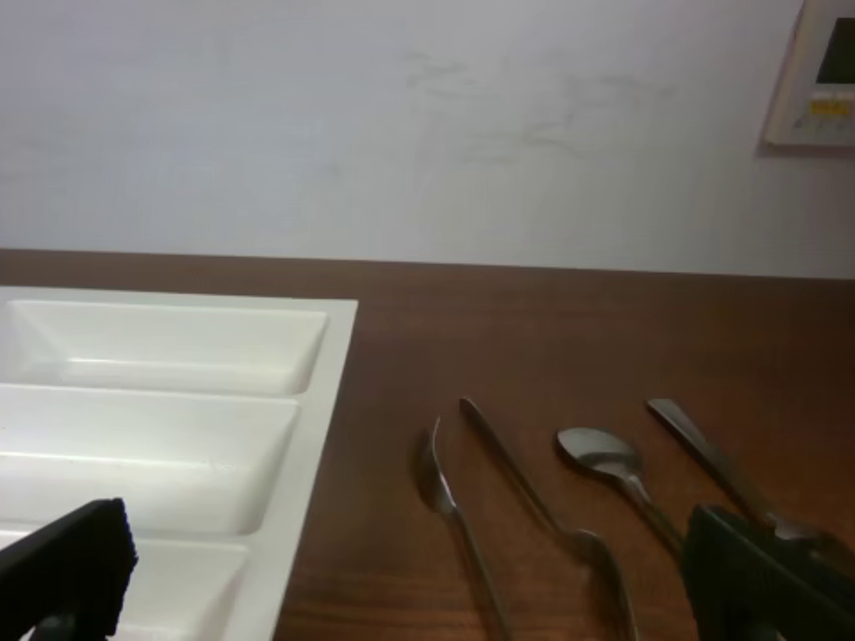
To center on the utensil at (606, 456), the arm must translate right.
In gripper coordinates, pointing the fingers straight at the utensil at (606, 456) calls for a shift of 5.0 inches to the right and 6.2 inches down.
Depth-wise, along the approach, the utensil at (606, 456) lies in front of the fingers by 8.8 inches.
